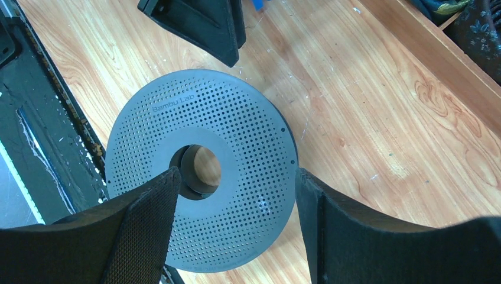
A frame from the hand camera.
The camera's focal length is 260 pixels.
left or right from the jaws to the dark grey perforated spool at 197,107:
Left.
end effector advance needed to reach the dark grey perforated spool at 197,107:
0.100 m.
